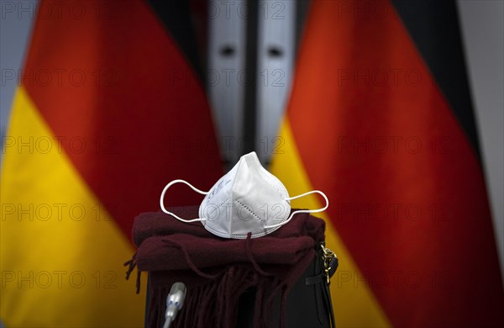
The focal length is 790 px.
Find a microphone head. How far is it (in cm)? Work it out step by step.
Location: (175, 299)
Edges: (170, 316), (181, 283)
Span in pixels = √((181 − 170)² + (316 − 283)²) = 35 px
True span ≈ 3.9 cm
Depth = focal length × true span / span in pixels = 790 × 3.9 / 35 = 88.0 cm
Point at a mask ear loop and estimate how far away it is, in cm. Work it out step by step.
Location: (302, 210)
Edges: (265, 228), (325, 195)
Span in pixels = √((325 − 265)² + (228 − 195)²) = 68 px
True span ≈ 8.5 cm
Depth = focal length × true span / span in pixels = 790 × 8.5 / 68 = 98.8 cm
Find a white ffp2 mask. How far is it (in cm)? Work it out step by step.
Location: (244, 202)
Edges: (160, 205), (326, 197)
Span in pixels = √((326 − 160)² + (205 − 197)²) = 166 px
True span ≈ 19.8 cm
Depth = focal length × true span / span in pixels = 790 × 19.8 / 166 = 94.2 cm
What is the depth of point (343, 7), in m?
1.29
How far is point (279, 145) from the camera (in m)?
1.31
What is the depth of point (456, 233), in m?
1.29
